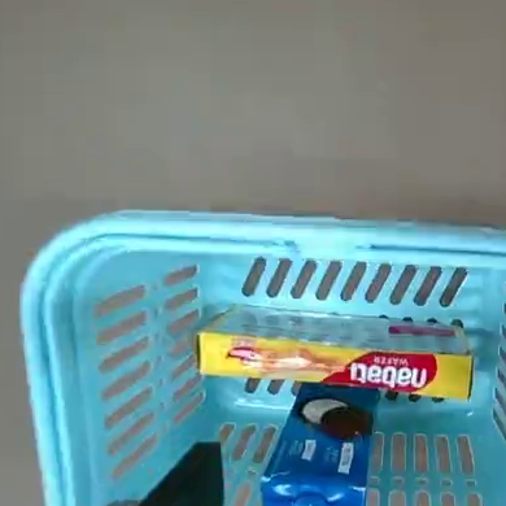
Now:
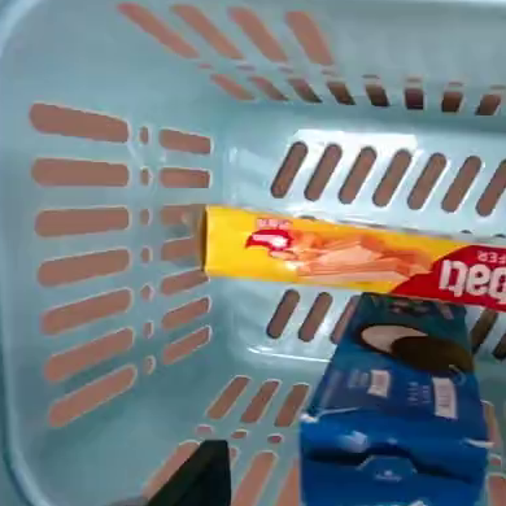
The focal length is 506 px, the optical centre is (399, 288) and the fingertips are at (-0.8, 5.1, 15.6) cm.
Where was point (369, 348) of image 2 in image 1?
[306, 421]
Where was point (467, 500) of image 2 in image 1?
out of view
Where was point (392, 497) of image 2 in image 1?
out of view
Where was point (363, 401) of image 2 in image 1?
[298, 464]
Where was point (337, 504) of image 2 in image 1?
out of view
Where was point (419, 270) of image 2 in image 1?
[337, 369]
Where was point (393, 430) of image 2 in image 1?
[312, 482]
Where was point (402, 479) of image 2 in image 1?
out of view
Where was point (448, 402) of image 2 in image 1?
[347, 461]
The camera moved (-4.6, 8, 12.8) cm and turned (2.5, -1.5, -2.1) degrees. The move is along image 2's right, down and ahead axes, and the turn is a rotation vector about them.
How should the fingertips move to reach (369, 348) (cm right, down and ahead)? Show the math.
Match in image 1: (306, 421)
Lens distortion: small
With the camera's turn undone = (306, 421) rotated by (-2.5, 1.5, 2.1) degrees = (313, 441)
Shift in y = 441 - 348 = 93 px
Pixels from centre = 441 - 288 = 153 px
Depth = (focal length · move down - pixels from centre · move ahead) / shift = (506 · 8 - 153 · 12.8) / 93 = (4048 - 1958.4) / 93 = 2089.6 / 93 = 22.5 cm
Right of the camera = (x - centre x) · depth / focal length = (369 - 399) · 22.5 / 506 = -1.3 cm
Down from the camera = (y - centre y) · depth / focal length = (348 - 288) · 22.5 / 506 = 2.7 cm
From the fingertips = (right, down, depth) - fingertips = (-1.3, 2.7, 22.5) - (-0.8, 5.1, 15.6) = (-0.5, -2.4, 6.9) cm
Between the fingers? no
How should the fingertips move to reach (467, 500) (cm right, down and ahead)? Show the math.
Match in image 1: out of view, so can't triangulate
Depth ≈ 16.4 cm
Right of the camera = (x - centre x) · depth / focal length = (467 - 399) · 16.4 / 506 = 2.2 cm
Down from the camera = (y - centre y) · depth / focal length = (500 - 288) · 16.4 / 506 = 6.9 cm
From the fingertips = (right, down, depth) - fingertips = (2.2, 6.9, 16.4) - (-0.8, 5.1, 15.6) = (3.0, 1.8, 0.8) cm
Between the fingers? no
